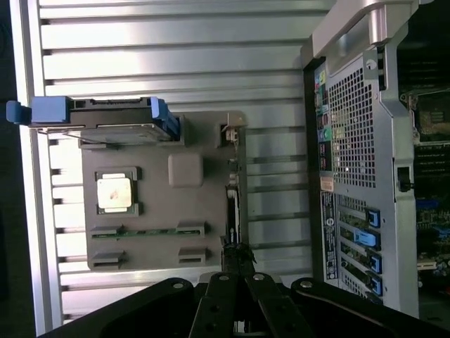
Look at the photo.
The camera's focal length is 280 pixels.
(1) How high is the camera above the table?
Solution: 379 mm
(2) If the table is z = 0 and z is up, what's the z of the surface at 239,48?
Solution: 0 mm
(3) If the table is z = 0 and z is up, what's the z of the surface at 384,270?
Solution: 150 mm
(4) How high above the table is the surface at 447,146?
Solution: 18 mm
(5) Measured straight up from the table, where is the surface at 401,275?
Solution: 167 mm
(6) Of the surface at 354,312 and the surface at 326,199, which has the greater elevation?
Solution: The surface at 354,312
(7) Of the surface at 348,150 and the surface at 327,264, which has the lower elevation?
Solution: The surface at 327,264
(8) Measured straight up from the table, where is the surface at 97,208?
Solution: 20 mm
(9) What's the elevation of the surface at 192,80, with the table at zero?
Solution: 0 mm
